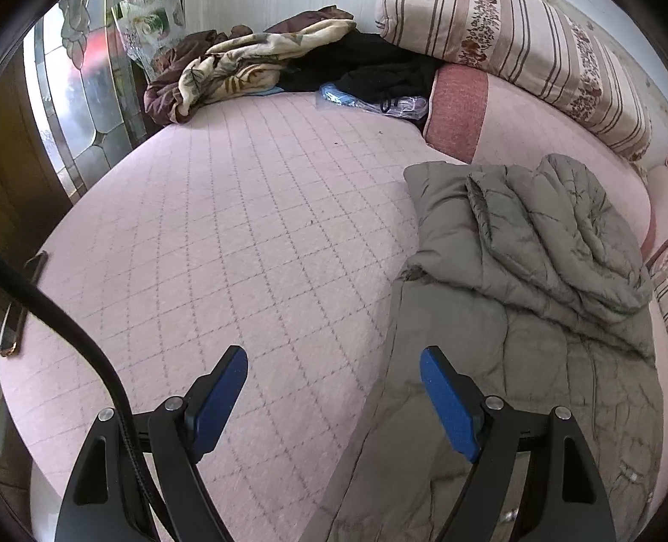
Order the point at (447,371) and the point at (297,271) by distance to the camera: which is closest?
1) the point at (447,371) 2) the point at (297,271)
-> 1) the point at (447,371)
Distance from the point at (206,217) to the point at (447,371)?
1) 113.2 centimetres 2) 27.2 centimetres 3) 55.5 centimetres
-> 2) 27.2 centimetres
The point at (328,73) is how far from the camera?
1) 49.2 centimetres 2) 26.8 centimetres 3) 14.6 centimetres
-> 1) 49.2 centimetres
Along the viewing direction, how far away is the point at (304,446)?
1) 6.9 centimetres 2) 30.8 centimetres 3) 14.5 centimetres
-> 3) 14.5 centimetres
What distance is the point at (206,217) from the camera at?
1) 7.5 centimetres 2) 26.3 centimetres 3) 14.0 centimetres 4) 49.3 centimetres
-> 2) 26.3 centimetres
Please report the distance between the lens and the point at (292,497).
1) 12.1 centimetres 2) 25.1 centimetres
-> 1) 12.1 centimetres
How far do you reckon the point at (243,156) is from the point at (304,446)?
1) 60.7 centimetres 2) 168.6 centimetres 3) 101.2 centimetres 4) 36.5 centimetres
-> 4) 36.5 centimetres
